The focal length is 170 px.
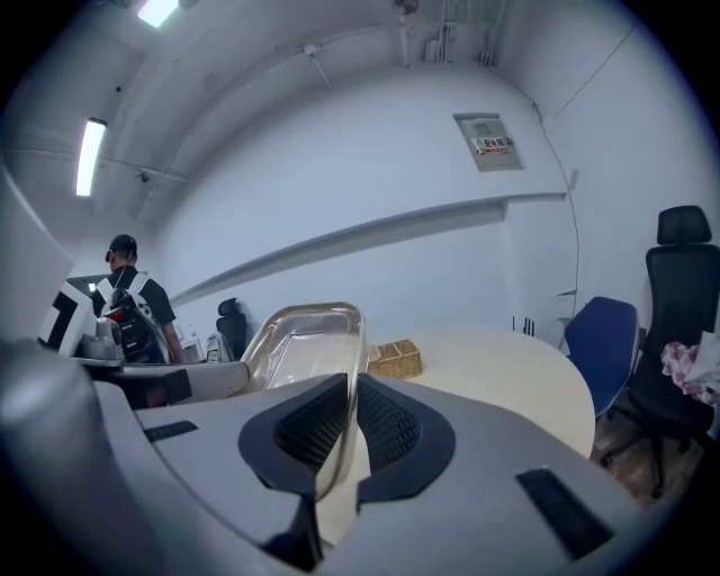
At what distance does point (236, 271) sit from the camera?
5.383 feet

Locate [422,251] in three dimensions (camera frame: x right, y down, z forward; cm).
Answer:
(48.3, -28.5, 122.6)

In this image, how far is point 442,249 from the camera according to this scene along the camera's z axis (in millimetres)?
1190

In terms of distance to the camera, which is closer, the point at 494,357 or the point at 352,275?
the point at 494,357

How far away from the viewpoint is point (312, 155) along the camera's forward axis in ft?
3.892

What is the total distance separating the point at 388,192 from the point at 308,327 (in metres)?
1.209

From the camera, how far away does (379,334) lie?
1.358 m

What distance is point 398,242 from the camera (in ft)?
4.129

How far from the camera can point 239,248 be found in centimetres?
145.1

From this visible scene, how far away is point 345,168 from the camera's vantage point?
1142 millimetres

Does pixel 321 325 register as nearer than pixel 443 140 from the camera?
Yes

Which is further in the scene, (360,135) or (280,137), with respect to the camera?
(280,137)

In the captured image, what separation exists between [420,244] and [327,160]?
39.36 inches

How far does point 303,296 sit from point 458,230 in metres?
1.396

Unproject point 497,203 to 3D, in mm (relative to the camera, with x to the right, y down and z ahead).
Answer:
(1083, -670, 1021)

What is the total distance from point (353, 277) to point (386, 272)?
10.35 inches

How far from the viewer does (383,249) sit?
128.9 centimetres
